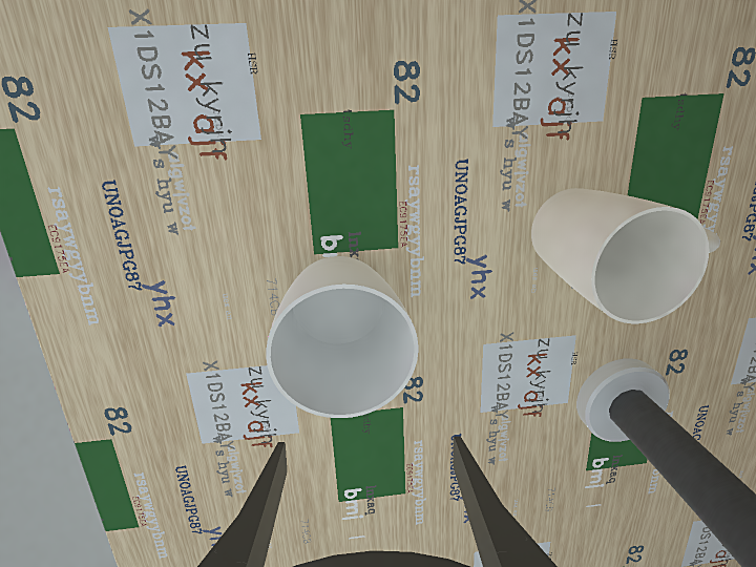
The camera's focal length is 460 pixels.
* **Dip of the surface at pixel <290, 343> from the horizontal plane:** 82 deg
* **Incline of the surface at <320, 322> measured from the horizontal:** 0 deg
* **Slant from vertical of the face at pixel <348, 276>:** 3 deg
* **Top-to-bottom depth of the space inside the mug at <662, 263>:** 10 centimeters
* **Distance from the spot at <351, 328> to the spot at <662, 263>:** 26 centimeters
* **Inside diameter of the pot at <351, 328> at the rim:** 10 centimeters
